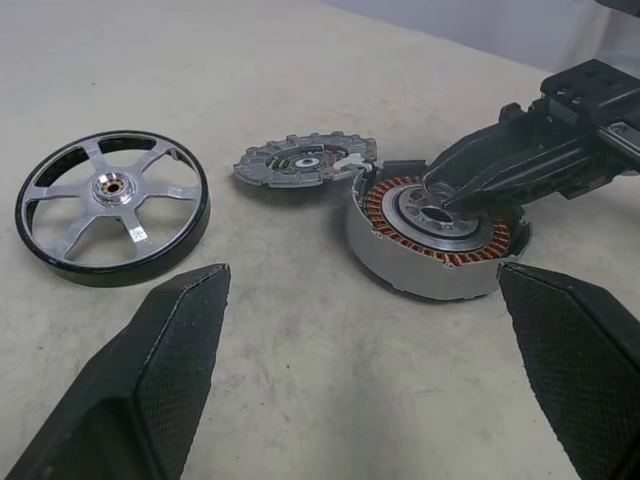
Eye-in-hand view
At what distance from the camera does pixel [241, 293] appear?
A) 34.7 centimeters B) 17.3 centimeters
B
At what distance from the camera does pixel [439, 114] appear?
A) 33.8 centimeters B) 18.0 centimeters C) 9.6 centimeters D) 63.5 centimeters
A
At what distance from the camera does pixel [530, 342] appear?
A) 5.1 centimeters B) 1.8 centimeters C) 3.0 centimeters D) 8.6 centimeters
D
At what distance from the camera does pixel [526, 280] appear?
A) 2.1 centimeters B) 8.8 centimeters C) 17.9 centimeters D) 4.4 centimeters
B
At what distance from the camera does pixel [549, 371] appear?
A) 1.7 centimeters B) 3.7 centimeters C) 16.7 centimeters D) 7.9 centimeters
D
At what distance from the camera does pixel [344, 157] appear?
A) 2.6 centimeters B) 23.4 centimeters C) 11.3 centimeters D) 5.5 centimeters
B
